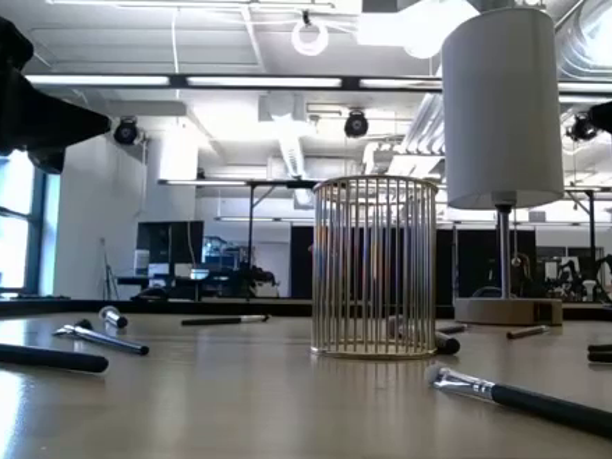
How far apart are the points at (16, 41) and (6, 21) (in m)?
0.024
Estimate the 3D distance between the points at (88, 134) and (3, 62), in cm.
10.0
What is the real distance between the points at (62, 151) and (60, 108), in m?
0.108
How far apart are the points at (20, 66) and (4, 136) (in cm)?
10.0
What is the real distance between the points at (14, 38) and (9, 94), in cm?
7.6
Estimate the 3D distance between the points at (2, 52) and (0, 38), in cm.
1.2
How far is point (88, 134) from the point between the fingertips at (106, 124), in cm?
1.7
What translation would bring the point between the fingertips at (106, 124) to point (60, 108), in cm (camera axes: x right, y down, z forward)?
-3.1, -1.0, -1.6
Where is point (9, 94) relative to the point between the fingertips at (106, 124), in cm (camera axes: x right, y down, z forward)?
-5.9, -1.4, -3.8
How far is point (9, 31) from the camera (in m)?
0.388
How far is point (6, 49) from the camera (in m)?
0.394
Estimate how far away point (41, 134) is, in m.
0.374
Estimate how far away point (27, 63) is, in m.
0.433
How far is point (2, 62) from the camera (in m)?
0.396
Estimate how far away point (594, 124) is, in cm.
38.0
